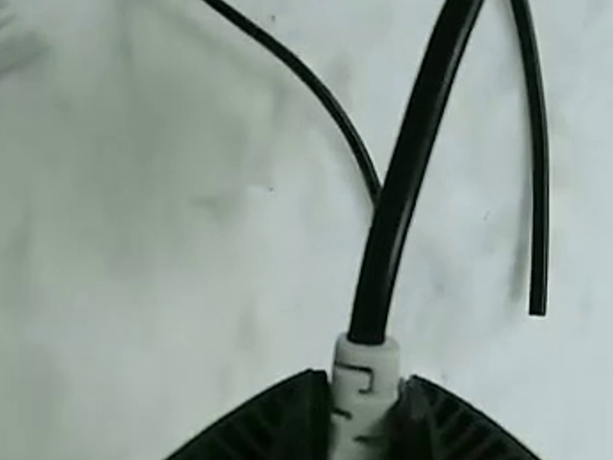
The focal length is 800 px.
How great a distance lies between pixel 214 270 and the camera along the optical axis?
0.233m

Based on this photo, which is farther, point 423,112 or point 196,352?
point 196,352

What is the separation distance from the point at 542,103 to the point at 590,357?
0.243 ft

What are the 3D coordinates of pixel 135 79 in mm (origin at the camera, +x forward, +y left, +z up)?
(235, 47, 42)

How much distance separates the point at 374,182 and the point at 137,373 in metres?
0.087

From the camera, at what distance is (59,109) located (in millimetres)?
236

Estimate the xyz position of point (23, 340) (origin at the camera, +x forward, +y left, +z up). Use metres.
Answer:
(0.235, 0.079, -0.031)

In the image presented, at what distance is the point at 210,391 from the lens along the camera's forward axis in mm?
232

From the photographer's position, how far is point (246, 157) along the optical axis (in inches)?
9.15

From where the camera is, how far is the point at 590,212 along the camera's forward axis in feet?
0.742

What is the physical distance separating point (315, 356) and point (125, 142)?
81 millimetres

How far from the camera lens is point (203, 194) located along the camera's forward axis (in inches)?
9.18

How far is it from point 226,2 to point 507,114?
85 mm

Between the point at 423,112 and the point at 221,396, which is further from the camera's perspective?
the point at 221,396

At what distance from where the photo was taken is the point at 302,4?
0.232m

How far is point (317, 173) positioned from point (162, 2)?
6.4 cm

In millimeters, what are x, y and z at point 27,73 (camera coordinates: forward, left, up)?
(236, 77, 43)

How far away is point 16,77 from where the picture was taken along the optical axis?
0.236 meters

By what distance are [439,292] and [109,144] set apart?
0.335 ft

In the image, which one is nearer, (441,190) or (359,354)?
(359,354)

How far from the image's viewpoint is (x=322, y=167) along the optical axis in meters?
0.231
